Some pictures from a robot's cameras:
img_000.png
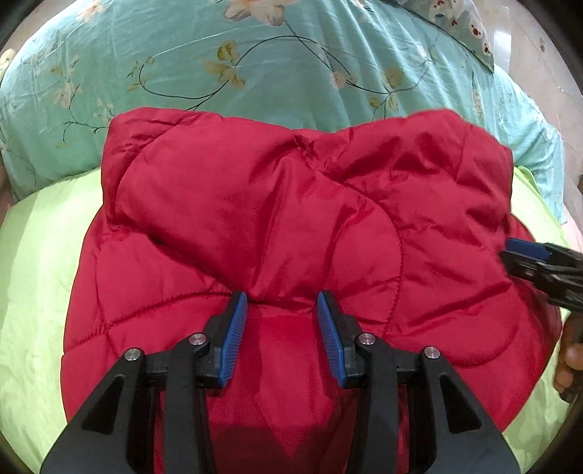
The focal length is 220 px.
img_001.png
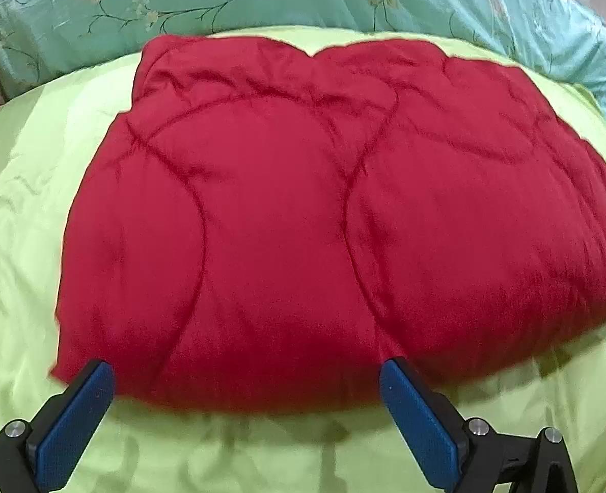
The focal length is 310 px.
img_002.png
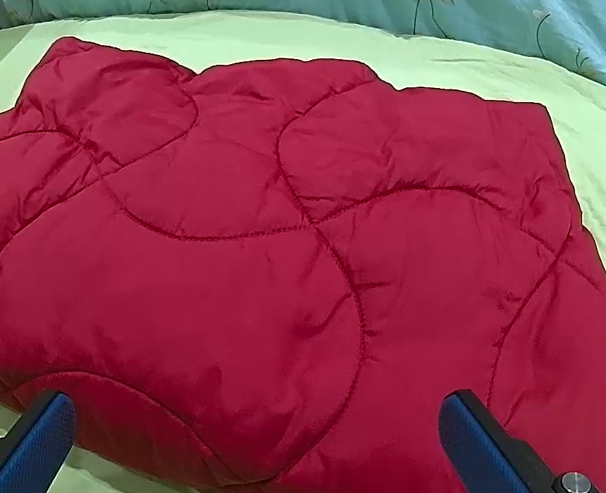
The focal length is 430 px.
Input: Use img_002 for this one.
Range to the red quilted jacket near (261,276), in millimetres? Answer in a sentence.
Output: It's roughly 185 mm from the lens.
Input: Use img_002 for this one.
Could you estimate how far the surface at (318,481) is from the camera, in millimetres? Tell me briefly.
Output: Around 149 mm.
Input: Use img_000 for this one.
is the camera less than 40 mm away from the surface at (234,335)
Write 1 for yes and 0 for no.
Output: 0
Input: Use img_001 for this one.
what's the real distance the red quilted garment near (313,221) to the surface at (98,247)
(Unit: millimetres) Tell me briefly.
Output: Roughly 96 mm in a straight line.
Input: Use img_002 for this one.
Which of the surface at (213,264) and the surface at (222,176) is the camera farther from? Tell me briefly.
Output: The surface at (222,176), by depth.
